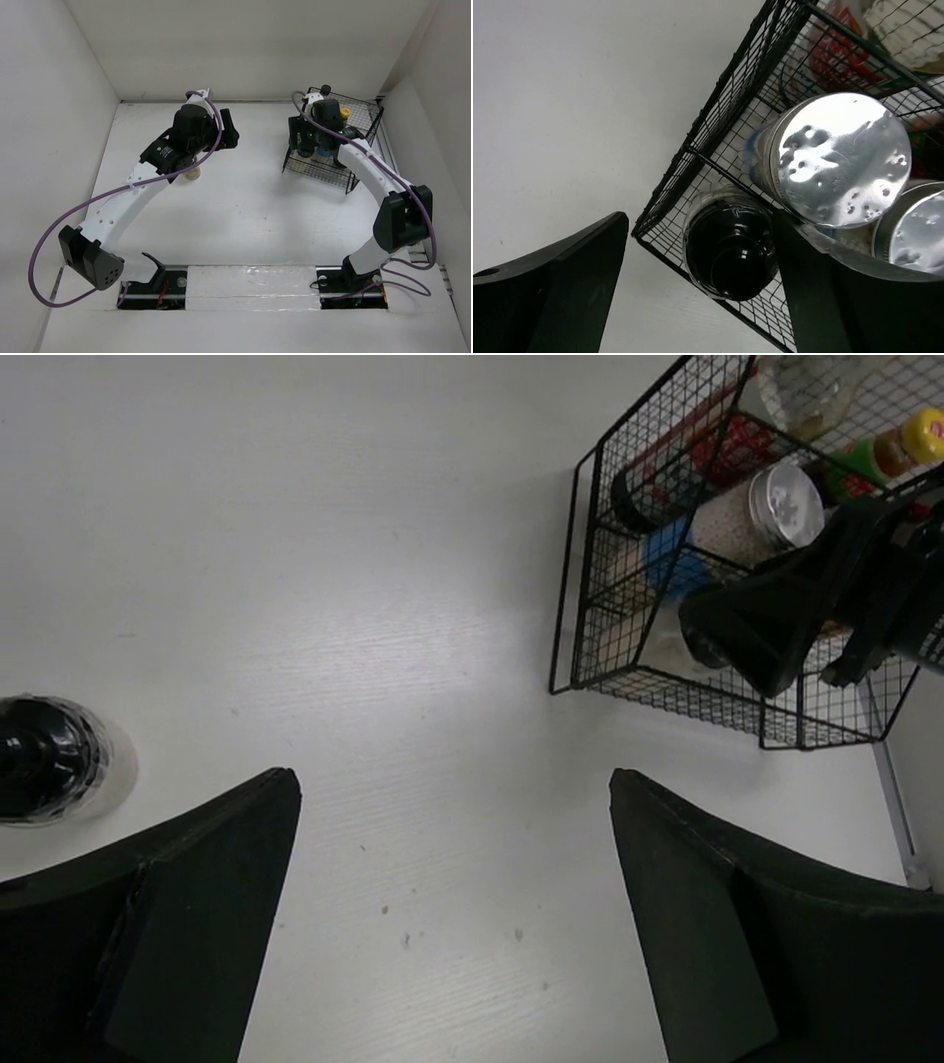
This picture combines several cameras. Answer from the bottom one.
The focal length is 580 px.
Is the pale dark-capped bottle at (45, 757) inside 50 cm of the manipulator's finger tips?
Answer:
yes
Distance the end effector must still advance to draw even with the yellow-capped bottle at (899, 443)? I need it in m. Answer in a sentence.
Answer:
Depth-wise, along the approach, the yellow-capped bottle at (899, 443) lies in front of the fingers by 0.291 m.
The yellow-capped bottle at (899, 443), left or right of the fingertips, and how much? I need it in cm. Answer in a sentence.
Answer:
The TCP must translate sideways to align with the yellow-capped bottle at (899, 443), by 28.4 cm to the right.
